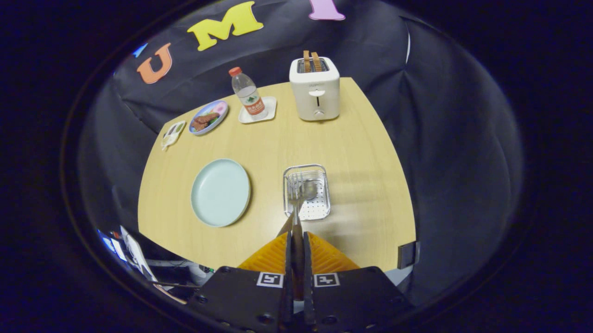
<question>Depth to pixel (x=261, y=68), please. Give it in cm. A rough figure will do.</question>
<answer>roughly 55 centimeters</answer>
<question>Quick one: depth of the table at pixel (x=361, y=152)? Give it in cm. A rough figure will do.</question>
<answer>roughly 37 centimeters</answer>
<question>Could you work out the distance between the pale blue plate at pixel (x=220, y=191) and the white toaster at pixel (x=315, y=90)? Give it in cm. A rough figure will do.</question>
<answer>roughly 39 centimeters</answer>
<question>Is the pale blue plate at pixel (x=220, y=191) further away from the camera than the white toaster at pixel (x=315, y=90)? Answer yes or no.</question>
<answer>yes</answer>
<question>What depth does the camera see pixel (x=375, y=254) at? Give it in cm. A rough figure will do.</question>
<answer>roughly 24 centimeters</answer>
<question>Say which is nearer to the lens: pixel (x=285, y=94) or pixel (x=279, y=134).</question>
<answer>pixel (x=279, y=134)</answer>
